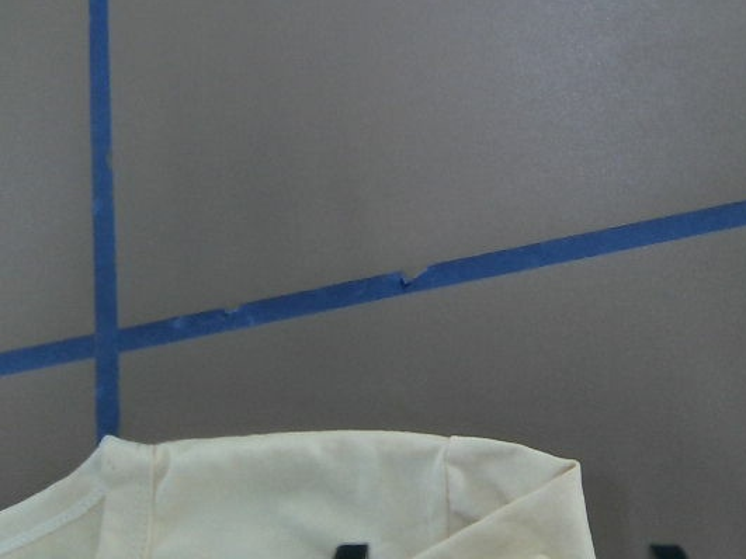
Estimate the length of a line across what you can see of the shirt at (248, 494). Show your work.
Actual span ~ 20.9 cm
Edge pixels: (34, 494), (582, 494)
Span in the image = 582 - 34 = 548 px
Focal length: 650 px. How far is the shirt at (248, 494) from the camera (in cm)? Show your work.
Distance = focal length * actual span / span in the image = 650 * 20.9 / 548 = 24.8 cm
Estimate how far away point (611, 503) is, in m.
0.23
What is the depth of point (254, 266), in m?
0.27
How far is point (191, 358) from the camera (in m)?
0.26
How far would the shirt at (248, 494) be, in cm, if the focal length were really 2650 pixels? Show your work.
Distance = focal length * actual span / span in the image = 2650 * 20.9 / 548 = 101.1 cm
